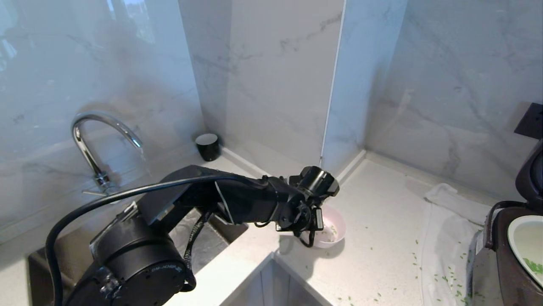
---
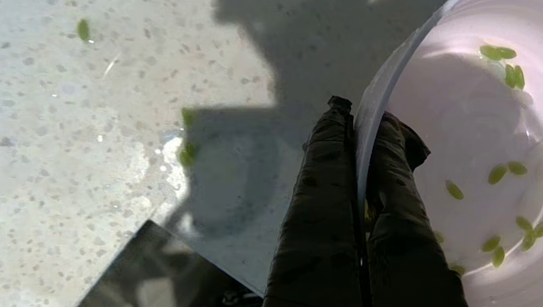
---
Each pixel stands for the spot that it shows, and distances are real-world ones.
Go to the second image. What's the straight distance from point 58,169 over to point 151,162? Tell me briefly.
roughly 1.5 inches
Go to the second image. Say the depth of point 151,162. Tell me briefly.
Point 151,162 sits about 7.6 inches away.
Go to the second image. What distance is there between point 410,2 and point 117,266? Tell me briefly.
Straight line: 7.2 inches.
